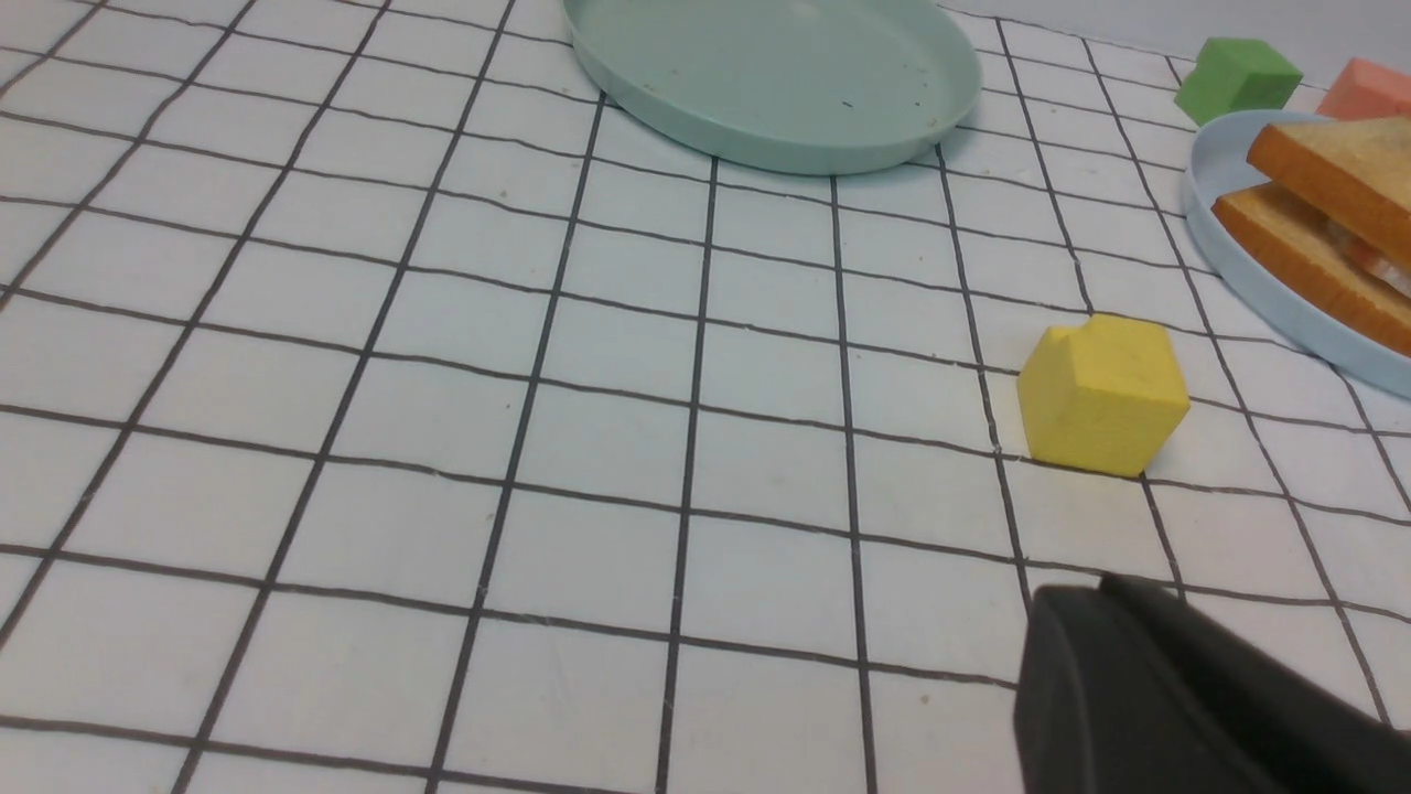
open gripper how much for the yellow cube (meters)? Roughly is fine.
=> About 0.05 metres
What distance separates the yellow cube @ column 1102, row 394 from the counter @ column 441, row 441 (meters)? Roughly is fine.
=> About 0.18 metres
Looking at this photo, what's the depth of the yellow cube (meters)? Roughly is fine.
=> About 0.28 metres
